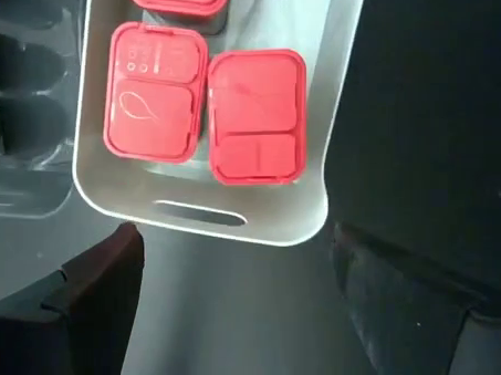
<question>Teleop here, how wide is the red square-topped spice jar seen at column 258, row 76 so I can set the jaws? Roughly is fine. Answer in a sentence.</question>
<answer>The real width of the red square-topped spice jar seen at column 258, row 76 is roughly 5 centimetres.</answer>
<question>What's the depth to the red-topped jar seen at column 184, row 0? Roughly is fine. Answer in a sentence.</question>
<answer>The distance from the camera to the red-topped jar seen at column 184, row 0 is 16 centimetres.</answer>
